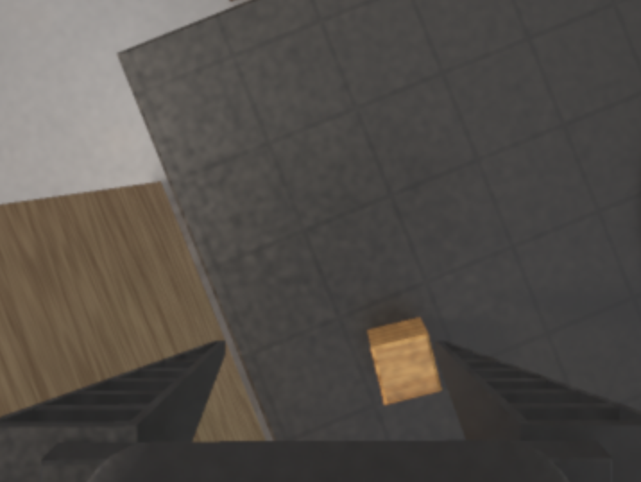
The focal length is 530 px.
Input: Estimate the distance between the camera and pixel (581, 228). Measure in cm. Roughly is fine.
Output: approx. 23 centimeters
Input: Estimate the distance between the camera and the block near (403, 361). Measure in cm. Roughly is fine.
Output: approx. 21 centimeters
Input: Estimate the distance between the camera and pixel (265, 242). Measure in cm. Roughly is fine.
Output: approx. 23 centimeters
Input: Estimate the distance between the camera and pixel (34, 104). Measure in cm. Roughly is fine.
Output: approx. 107 centimeters
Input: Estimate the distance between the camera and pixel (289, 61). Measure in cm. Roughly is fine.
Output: approx. 22 centimeters
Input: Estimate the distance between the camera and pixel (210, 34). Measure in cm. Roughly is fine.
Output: approx. 22 centimeters
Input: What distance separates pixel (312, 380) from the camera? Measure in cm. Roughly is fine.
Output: approx. 24 centimeters
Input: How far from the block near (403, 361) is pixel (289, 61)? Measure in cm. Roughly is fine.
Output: approx. 13 centimeters
